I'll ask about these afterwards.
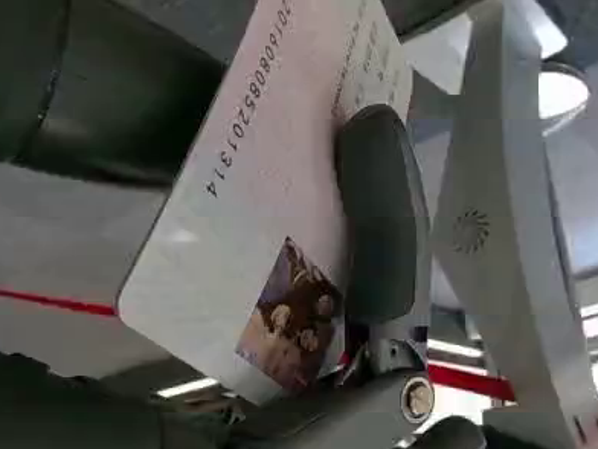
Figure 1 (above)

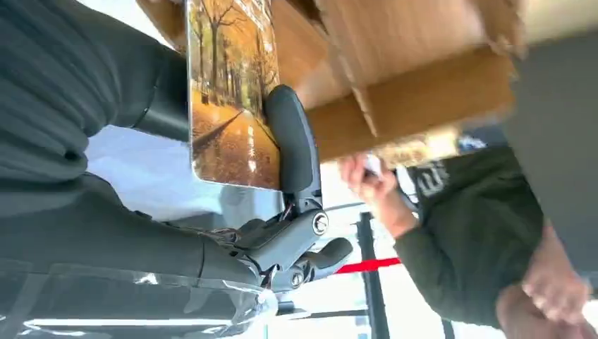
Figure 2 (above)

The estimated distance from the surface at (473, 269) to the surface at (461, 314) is 11.2 centimetres.
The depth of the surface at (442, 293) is 76.7 centimetres.
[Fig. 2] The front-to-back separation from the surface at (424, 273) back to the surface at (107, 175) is 126.1 centimetres.
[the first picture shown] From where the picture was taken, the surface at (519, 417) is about 108.7 centimetres away.
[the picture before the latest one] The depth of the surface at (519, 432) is 108.5 centimetres.
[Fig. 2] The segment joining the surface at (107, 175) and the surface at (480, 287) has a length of 219.1 centimetres.
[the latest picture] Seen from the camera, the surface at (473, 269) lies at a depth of 75.6 centimetres.
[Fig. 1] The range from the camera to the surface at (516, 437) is 108.8 centimetres.
